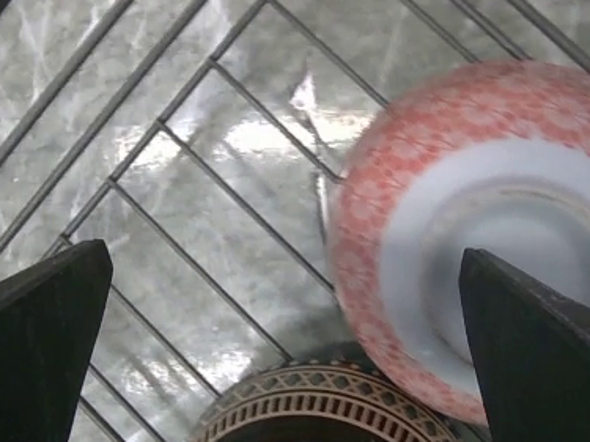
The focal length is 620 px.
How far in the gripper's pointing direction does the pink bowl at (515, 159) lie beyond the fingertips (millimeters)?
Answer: Around 22 millimeters forward.
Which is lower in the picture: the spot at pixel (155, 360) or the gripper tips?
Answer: In the picture, the spot at pixel (155, 360) appears lower than the gripper tips.
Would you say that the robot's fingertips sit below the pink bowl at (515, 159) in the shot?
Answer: Yes.
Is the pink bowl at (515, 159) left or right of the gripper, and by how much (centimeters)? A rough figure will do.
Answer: Looks like 6 centimeters to the right.
